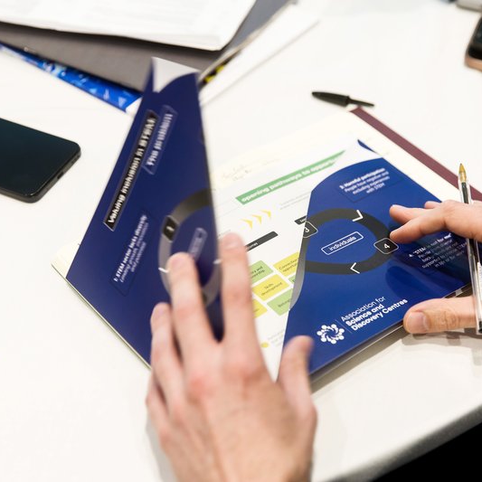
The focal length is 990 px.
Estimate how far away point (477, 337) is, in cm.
62.8
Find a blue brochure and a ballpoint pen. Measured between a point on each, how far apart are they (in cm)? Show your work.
Blue brochure: at (151, 213), depth ≈ 59.5 cm
Ballpoint pen: at (475, 263), depth ≈ 64.5 cm
Difference across the image ≈ 20.6 cm
Depth difference = 64.5 - 59.5 = 5.0 cm
Straight-line distance = √(difference across the image² + depth difference²) = √(20.6² + 5.0²) = 21.2 cm
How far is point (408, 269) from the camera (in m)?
0.65
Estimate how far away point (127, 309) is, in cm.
62.3
